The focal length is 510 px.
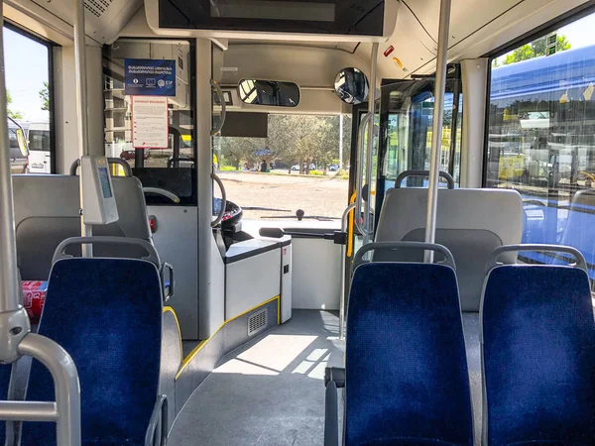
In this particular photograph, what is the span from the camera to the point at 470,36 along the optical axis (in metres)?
2.99

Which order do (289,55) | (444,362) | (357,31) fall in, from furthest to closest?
(289,55)
(357,31)
(444,362)

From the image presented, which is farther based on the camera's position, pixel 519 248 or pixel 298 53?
pixel 298 53

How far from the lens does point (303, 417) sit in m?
3.17

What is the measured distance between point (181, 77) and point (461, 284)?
7.59ft

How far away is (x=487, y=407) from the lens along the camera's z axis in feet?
6.30

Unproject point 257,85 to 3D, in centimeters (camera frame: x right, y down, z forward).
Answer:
(-38, -131, 492)

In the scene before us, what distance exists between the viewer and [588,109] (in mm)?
2430

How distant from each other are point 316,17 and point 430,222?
1.45 m

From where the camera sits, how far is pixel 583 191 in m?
2.46

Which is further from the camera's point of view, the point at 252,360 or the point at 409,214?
the point at 252,360

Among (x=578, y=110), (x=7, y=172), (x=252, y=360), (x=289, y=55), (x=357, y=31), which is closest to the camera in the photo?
(x=7, y=172)

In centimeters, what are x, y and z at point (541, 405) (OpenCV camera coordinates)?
(92, 69, 193)

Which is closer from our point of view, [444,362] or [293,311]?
[444,362]

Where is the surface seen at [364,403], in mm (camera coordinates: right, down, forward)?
(243, 657, 1867)

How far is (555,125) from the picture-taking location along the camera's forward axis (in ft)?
8.88

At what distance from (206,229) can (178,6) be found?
4.88 ft

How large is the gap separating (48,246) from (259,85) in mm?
2606

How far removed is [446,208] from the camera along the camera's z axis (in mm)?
2723

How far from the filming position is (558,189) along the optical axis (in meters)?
2.69

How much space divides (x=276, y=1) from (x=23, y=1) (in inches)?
50.4

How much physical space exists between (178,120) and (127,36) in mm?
668

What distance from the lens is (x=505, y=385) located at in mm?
1932
